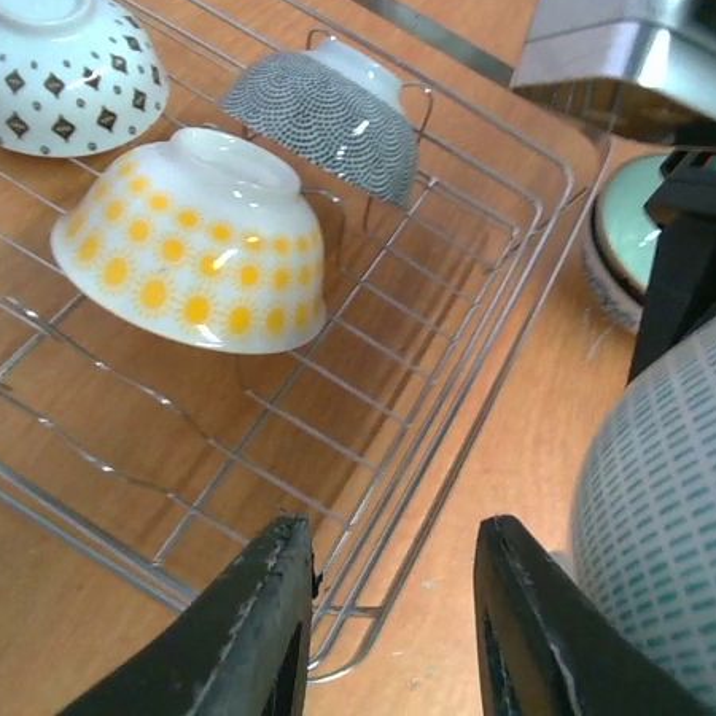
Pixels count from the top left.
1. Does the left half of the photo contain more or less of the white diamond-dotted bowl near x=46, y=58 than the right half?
more
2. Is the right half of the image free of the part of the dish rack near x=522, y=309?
no
